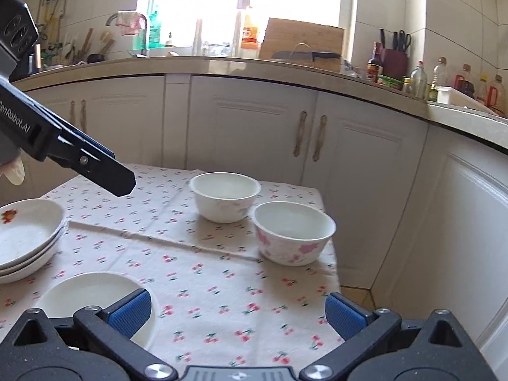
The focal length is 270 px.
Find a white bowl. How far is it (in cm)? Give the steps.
Location: (223, 201)
Endpoints: (195, 197), (255, 197)
Apparent size = 255 - 195 = 60 px
Real size: about 8.7 cm
Depth = focal length * real size / apparent size = 270 * 8.7 / 60 = 39.1 cm
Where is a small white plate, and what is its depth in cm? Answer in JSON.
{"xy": [16, 231], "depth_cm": 32.6}
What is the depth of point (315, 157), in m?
0.772
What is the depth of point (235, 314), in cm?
26.3
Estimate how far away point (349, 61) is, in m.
0.957
